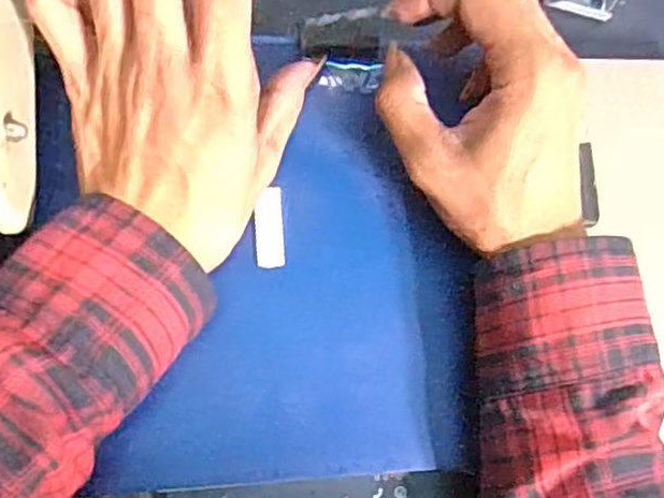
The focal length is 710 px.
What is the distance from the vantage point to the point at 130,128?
27.6 cm

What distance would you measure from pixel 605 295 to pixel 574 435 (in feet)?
0.20

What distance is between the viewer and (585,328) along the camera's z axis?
285 millimetres

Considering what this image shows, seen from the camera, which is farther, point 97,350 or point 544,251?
point 544,251

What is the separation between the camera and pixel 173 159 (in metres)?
0.28

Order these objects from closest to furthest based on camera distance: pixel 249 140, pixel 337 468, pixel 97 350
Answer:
1. pixel 97 350
2. pixel 249 140
3. pixel 337 468

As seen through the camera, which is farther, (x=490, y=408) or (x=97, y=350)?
(x=490, y=408)

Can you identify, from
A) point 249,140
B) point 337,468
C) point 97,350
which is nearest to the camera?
point 97,350

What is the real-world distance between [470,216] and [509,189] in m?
0.02

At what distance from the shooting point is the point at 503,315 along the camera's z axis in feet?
0.98

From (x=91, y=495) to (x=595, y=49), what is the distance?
0.36 meters

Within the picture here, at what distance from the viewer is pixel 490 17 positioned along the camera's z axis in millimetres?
291

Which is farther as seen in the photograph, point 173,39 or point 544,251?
point 544,251

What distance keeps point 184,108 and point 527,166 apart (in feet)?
0.44

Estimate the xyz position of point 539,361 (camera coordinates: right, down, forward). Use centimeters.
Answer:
(8.7, 4.8, 28.8)

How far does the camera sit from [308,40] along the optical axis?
345 millimetres

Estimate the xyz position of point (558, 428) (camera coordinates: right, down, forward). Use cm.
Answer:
(9.4, 7.5, 28.1)

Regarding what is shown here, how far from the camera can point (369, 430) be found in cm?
32.4

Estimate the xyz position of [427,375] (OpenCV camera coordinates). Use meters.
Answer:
(0.046, 0.061, 0.331)

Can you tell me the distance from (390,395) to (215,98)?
153 millimetres

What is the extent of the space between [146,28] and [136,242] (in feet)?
0.25

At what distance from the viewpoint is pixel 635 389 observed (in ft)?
0.93

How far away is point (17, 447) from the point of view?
0.763 ft
